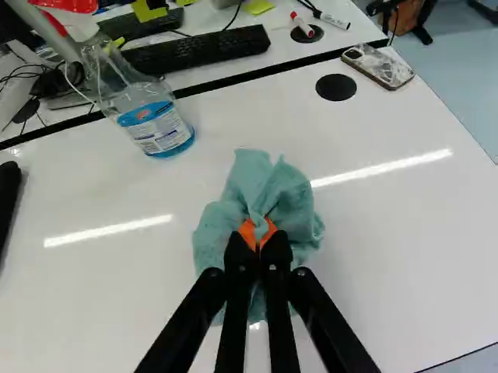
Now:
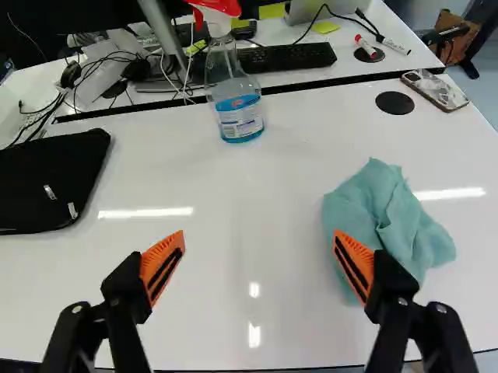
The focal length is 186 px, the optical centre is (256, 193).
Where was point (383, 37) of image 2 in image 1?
[320, 12]
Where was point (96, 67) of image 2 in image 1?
[1, 89]
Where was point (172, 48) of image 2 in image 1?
[73, 55]
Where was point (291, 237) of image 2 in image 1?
hidden
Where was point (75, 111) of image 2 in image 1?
out of view
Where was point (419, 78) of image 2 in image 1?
[360, 54]
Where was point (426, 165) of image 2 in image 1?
[371, 155]
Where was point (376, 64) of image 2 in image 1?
[314, 43]
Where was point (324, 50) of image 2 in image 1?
[257, 34]
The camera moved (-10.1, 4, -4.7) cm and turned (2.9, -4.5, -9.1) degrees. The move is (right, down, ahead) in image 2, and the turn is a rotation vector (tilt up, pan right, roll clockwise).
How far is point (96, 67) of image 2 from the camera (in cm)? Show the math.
In image 1: (1, 89)
Lens distortion: too large to triangulate
Depth by eye ≈ 57.9 cm
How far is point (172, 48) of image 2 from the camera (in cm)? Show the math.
In image 1: (73, 55)
Lens distortion: too large to triangulate
Depth by eye ≈ 48.8 cm
